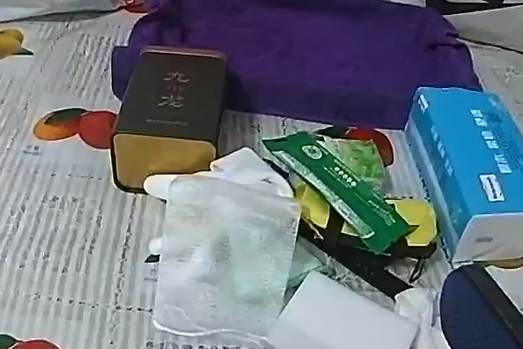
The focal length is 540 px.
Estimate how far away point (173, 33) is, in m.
0.59
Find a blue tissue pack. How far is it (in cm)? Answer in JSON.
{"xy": [482, 176], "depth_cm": 37.5}
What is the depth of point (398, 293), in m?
0.35
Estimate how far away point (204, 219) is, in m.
0.35
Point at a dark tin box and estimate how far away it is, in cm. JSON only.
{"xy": [168, 113], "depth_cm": 40.8}
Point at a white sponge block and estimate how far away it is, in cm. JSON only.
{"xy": [345, 333], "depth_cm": 29.7}
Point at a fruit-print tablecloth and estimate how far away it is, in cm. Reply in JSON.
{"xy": [67, 232], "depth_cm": 39.1}
